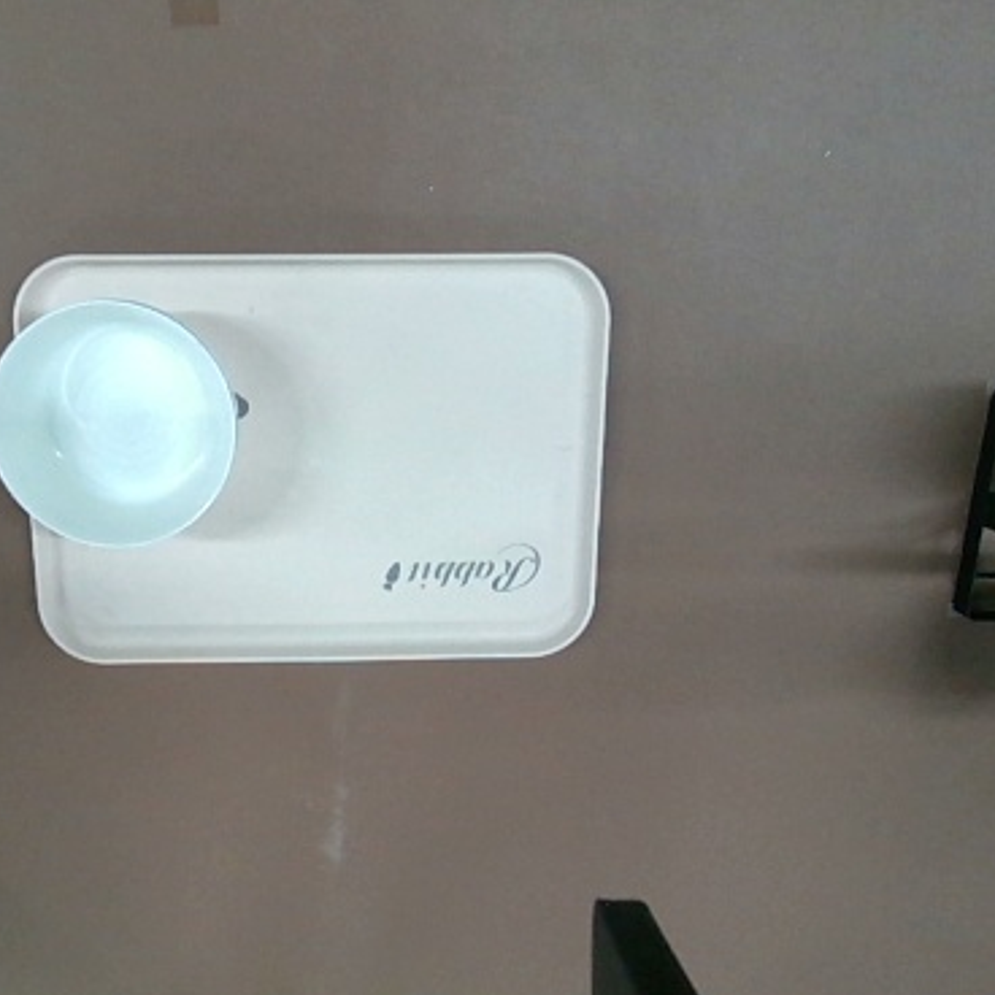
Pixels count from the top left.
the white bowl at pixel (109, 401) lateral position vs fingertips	11.6 cm left.
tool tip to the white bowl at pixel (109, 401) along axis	38.3 cm.
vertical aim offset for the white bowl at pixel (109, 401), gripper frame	9.4 cm up.
